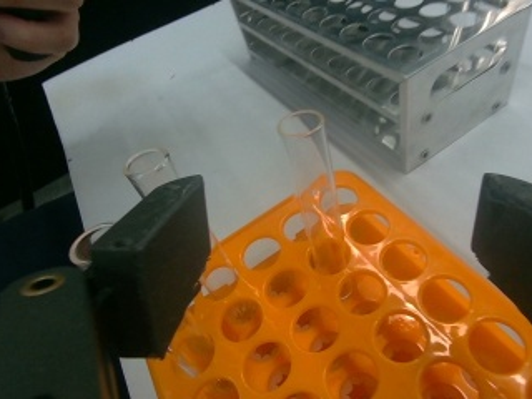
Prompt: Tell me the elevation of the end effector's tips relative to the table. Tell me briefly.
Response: The drop is 0.093 m.

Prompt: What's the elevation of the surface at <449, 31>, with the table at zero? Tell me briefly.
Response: It's 0.074 m up.

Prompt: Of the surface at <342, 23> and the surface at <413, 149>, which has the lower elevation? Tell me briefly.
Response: The surface at <413, 149> is lower.

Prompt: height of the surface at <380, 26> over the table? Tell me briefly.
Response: It's 0.073 m up.

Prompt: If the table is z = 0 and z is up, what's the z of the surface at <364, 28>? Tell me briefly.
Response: It's 0.072 m up.

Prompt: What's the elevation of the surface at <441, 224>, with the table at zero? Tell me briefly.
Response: It's 0.000 m up.

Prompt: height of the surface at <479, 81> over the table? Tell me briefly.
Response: Its height is 0.039 m.

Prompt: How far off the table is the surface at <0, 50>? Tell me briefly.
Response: It's 0.112 m up.

